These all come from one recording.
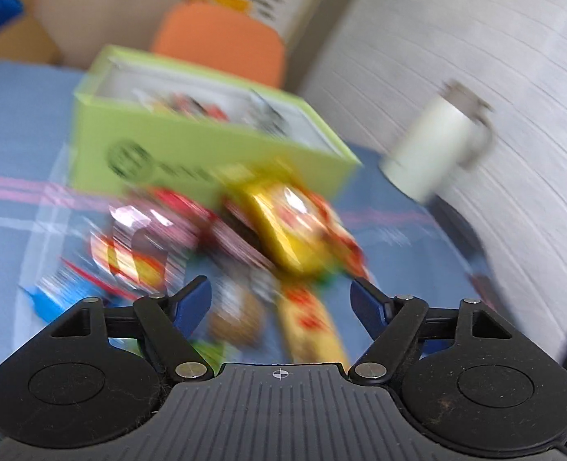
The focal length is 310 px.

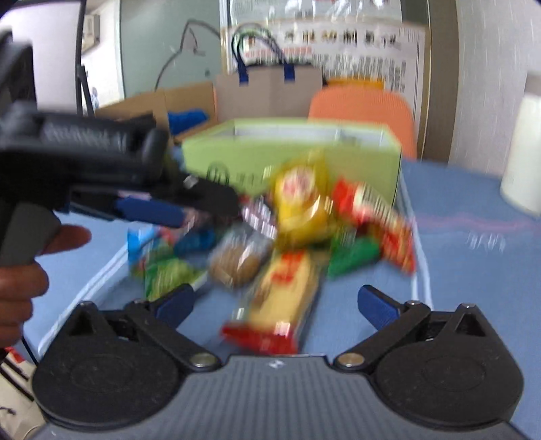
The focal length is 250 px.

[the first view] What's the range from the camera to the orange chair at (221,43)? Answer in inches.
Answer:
25.7 inches
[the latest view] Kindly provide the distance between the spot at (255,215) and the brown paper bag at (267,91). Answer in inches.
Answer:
31.2 inches
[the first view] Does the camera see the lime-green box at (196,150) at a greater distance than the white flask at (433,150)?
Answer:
no
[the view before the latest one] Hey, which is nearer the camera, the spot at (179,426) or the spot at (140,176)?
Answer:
the spot at (179,426)
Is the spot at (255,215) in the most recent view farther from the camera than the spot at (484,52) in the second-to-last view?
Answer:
no
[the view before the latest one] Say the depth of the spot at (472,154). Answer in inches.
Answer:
22.1 inches
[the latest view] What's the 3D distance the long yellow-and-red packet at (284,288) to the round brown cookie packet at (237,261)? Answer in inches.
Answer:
2.2 inches
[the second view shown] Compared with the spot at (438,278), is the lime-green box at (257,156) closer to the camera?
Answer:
no
